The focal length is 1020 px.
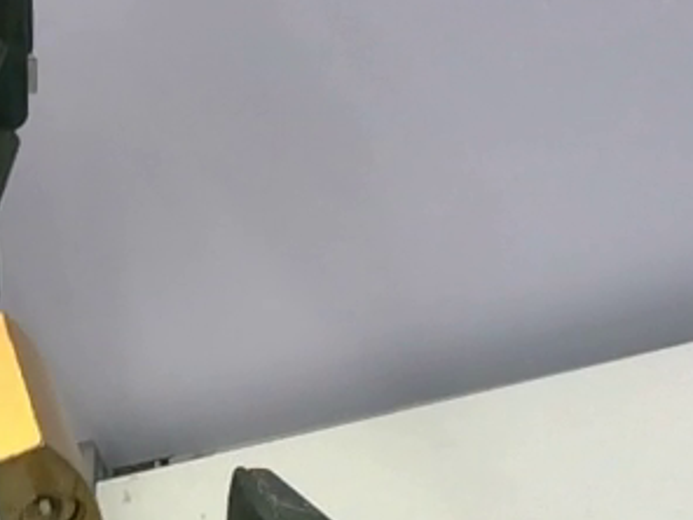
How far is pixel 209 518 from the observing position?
0.783 m

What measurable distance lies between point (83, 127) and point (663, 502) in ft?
1.576

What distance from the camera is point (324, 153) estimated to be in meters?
0.794

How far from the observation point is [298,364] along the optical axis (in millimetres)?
882

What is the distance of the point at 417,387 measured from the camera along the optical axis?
2.996 feet

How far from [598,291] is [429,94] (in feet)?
0.760

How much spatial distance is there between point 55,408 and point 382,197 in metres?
0.697

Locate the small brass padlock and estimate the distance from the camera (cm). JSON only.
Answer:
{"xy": [22, 418], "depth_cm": 12.0}

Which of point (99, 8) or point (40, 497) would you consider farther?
point (99, 8)

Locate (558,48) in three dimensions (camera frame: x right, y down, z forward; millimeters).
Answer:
(143, -148, 793)

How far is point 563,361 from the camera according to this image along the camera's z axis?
0.927m

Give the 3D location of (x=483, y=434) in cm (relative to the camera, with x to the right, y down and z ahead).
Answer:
(10.2, 13.6, 82.0)

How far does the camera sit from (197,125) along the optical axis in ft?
2.510

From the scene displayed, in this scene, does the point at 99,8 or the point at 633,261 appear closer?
the point at 99,8

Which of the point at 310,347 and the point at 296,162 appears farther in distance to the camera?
the point at 310,347

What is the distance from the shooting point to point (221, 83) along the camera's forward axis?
753 mm

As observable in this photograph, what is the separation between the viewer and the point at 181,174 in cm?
78.0

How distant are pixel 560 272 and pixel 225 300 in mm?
270
